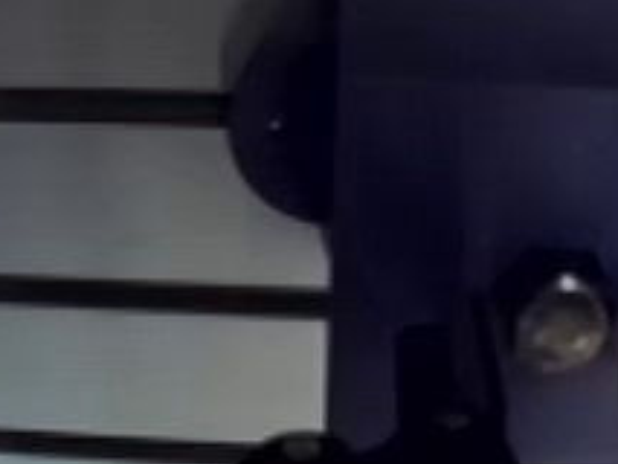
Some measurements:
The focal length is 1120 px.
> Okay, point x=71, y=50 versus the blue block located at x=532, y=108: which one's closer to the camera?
the blue block located at x=532, y=108
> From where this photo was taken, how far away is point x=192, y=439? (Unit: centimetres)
29.6 centimetres
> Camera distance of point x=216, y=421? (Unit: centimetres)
28.9 centimetres
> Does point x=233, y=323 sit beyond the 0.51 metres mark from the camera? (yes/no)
no
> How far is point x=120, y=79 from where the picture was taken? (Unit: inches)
9.5 inches
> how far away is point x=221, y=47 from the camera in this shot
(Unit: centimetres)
23.8 centimetres
